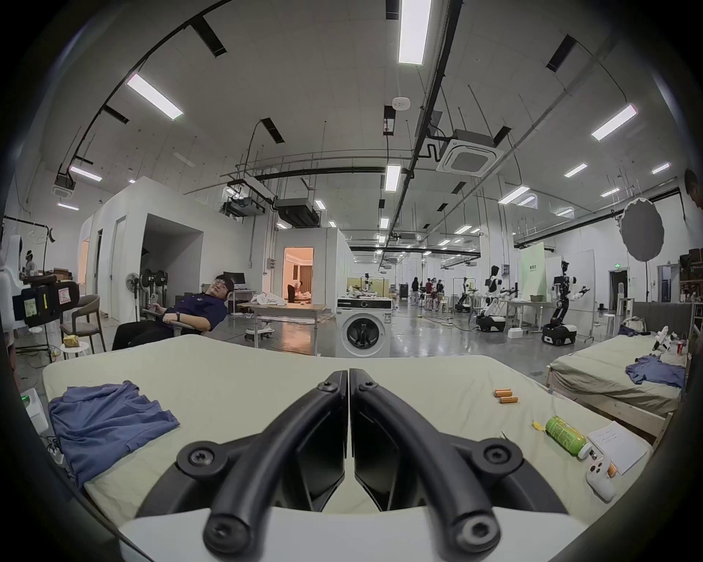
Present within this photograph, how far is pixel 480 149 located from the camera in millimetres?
2609

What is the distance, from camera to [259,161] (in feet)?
20.029

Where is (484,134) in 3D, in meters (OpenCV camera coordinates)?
(3.710, -4.109, 4.048)

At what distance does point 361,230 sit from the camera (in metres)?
9.125

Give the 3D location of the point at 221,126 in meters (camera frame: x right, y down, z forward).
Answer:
(-3.759, -4.469, 4.122)

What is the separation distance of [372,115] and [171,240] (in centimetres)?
696.2

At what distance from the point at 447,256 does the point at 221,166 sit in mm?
9687

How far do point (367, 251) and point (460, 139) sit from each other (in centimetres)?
614.7

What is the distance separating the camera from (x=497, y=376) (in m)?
0.741

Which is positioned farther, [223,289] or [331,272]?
[331,272]

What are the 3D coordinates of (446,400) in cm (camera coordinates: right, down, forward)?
(33.3, 42.2, 61.0)

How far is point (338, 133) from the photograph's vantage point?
16.574 ft

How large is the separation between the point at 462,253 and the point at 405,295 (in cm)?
296.5

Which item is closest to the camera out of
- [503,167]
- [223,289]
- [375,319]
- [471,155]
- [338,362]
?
[338,362]

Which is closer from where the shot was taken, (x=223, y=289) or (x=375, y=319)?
(x=223, y=289)

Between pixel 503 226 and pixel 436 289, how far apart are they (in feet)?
11.577

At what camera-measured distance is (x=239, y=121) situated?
408.2cm

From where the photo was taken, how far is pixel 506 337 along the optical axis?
343.4 cm

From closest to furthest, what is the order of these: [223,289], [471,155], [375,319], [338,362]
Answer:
[338,362] < [223,289] < [375,319] < [471,155]

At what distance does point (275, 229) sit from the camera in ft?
24.063

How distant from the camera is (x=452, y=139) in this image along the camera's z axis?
258.4cm

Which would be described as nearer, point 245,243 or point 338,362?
point 338,362

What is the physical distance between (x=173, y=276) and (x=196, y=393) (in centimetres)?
655.1
